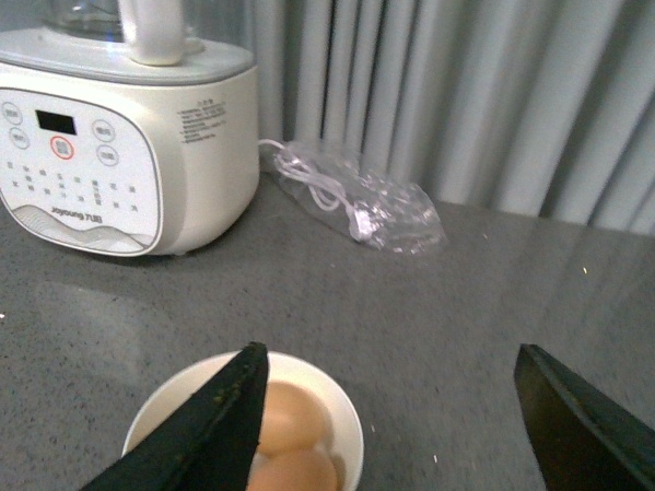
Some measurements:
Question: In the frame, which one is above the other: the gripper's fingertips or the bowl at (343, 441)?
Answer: In the frame, the gripper's fingertips are above the bowl at (343, 441).

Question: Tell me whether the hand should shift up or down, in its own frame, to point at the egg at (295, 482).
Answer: It's down in the gripper's frame.

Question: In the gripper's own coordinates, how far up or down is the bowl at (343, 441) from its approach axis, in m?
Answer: Shift 0.140 m down.

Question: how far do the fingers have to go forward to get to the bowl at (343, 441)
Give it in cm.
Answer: About 8.2 cm along the axis.

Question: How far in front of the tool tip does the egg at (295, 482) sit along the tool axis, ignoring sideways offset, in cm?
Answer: That'd be 5.0 cm.

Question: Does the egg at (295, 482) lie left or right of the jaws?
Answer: My answer: left.

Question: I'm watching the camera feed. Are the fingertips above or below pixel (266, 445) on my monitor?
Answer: In the image, the fingertips are above pixel (266, 445).

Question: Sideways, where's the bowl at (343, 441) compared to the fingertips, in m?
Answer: Best guess: 0.012 m to the left.

